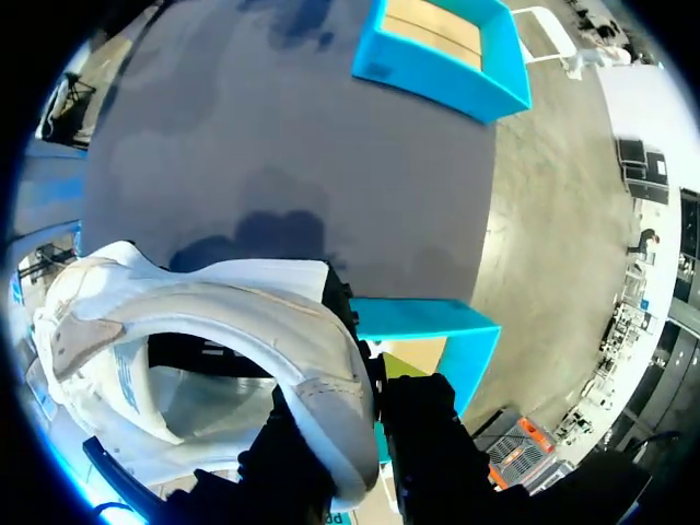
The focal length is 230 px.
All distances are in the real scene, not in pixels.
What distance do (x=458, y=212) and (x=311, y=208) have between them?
0.283 metres

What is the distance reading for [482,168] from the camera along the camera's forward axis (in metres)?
0.413

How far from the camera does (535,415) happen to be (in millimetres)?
2718

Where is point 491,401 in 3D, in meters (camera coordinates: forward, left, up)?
(2.054, -1.466, -1.544)

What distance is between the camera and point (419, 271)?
0.435 metres

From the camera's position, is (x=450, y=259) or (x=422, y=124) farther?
(x=450, y=259)

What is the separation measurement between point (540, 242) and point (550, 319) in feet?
3.527

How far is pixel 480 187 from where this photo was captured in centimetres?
42.3

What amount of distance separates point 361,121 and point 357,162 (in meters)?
0.076

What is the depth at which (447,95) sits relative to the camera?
1.033 feet

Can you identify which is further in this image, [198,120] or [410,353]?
[410,353]

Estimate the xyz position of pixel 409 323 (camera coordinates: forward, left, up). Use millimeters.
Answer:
(335, -66, -81)

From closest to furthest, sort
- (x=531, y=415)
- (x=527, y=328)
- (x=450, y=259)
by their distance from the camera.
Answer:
(x=450, y=259), (x=527, y=328), (x=531, y=415)

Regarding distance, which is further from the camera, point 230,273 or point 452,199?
point 452,199

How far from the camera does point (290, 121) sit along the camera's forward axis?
0.307m

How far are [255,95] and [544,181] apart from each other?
2122mm

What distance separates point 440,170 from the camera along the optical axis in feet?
1.286

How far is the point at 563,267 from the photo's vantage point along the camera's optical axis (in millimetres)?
1798

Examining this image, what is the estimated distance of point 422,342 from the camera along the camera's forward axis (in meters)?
0.476

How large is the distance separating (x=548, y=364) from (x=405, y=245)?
11.402 ft

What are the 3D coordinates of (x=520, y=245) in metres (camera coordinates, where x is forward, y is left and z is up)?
(1.509, -1.215, 0.185)

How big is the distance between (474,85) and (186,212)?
20.75 inches

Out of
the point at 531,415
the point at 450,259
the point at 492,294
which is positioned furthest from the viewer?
the point at 531,415
